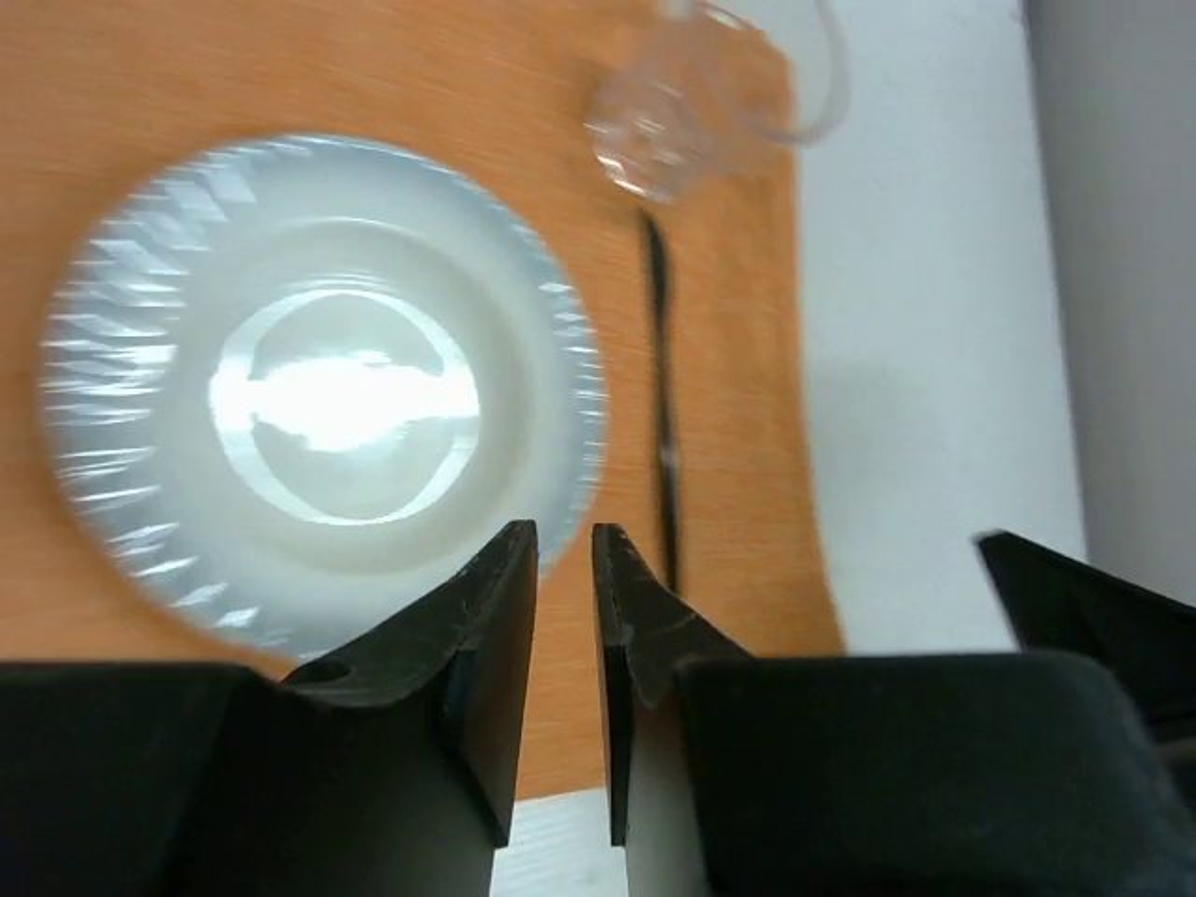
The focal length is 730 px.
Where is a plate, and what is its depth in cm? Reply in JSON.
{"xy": [322, 369], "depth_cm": 26.7}
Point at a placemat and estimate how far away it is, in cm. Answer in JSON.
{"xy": [118, 88], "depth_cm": 24.9}
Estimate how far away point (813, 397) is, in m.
0.42
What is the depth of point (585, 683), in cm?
31.3
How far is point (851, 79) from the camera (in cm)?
47.2
